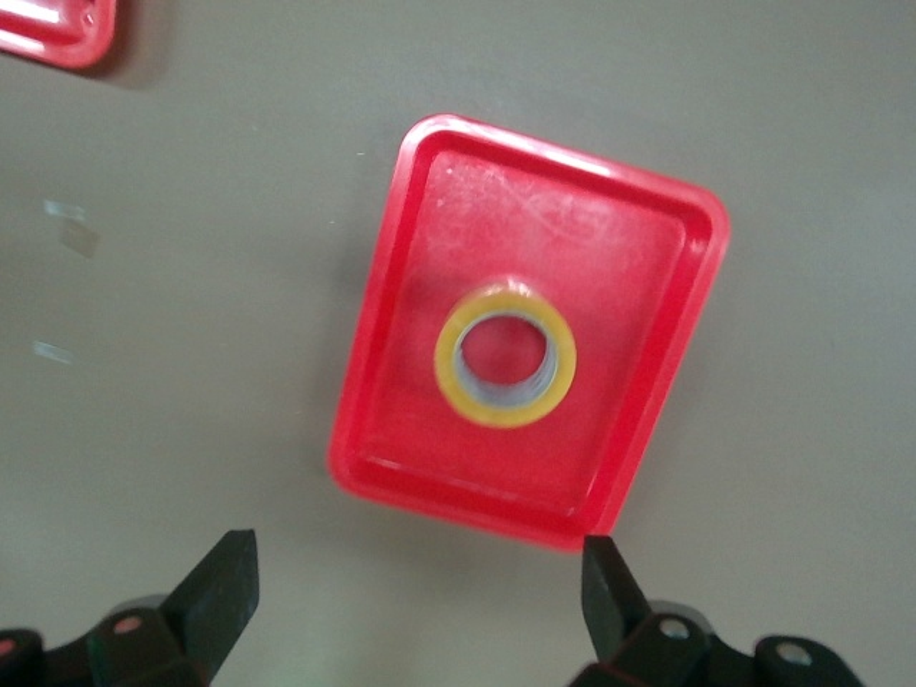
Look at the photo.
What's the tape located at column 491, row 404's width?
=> Something like 11.4 cm.
